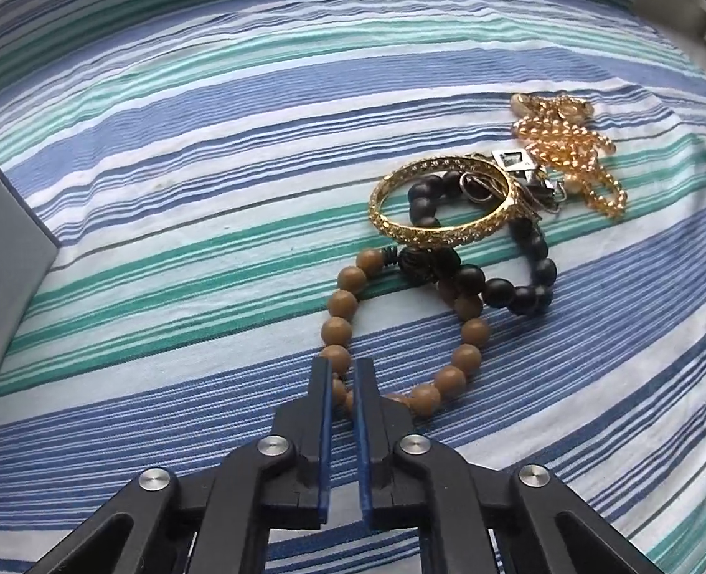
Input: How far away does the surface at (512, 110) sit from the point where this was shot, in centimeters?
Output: 22.3
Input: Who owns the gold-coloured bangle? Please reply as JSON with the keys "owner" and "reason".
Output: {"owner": null, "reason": "The photo doesn't show who the bangle belongs to."}
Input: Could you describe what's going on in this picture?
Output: Several pieces of jewelry lie in a loose cluster on a striped cloth, including a gold-coloured bangle, a brown beaded bracelet, a black beaded one and a heap of gold-coloured beads or chain. The two dark jaws of a gripper reach in from the bottom, close to the brown beads.
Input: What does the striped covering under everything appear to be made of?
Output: Woven fabric
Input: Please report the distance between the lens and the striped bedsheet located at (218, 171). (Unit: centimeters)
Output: 18.8
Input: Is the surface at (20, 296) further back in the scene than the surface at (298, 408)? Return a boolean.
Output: true
